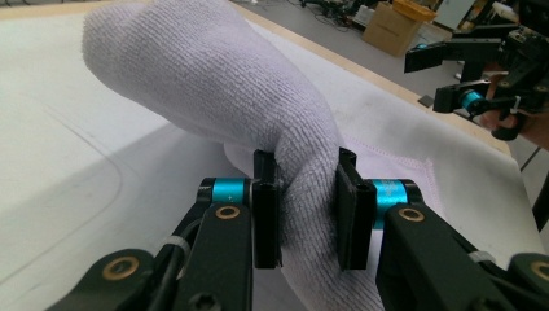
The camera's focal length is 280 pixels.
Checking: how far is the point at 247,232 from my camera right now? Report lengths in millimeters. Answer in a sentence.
The point at 247,232 sits 63mm from the camera.
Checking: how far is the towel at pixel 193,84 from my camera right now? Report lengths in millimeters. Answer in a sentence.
The towel at pixel 193,84 sits 95mm from the camera.
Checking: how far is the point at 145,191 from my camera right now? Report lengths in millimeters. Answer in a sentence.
The point at 145,191 sits 169mm from the camera.
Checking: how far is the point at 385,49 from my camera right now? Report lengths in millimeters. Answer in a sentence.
The point at 385,49 sits 2856mm from the camera.
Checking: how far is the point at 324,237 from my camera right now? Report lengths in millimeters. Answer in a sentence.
The point at 324,237 sits 86mm from the camera.
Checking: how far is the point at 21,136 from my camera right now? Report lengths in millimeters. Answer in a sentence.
The point at 21,136 sits 172mm from the camera.
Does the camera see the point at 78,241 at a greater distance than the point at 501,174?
No.
